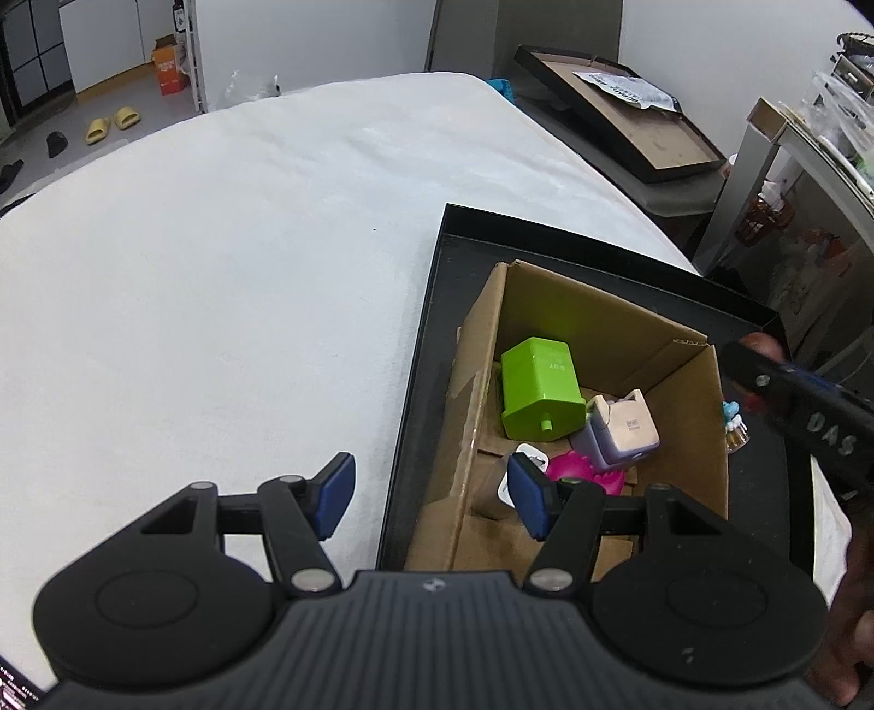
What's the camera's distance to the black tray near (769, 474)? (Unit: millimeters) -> The camera sees the black tray near (769, 474) at a depth of 289 millimeters.
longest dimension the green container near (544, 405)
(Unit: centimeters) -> The longest measurement of the green container near (544, 405) is around 7 centimeters.
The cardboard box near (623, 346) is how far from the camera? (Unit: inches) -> The cardboard box near (623, 346) lies at roughly 10 inches from the camera.
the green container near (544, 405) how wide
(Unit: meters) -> The green container near (544, 405) measures 0.05 meters across.
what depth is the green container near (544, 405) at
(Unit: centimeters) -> From where the picture was taken, the green container near (544, 405) is about 23 centimeters away.
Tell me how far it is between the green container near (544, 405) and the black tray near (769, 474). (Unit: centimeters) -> The distance separating the green container near (544, 405) and the black tray near (769, 474) is roughly 29 centimeters.
